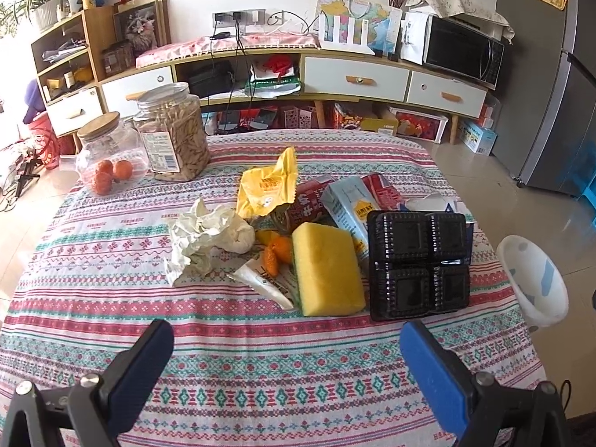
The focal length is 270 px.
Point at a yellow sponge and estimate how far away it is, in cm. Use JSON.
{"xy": [325, 259], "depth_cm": 25.3}
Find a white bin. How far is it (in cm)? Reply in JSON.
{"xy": [518, 263], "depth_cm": 38.9}
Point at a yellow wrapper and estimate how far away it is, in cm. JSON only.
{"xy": [264, 188], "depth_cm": 30.3}
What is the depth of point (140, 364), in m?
0.081
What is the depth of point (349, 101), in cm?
110.9
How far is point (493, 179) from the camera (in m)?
1.043
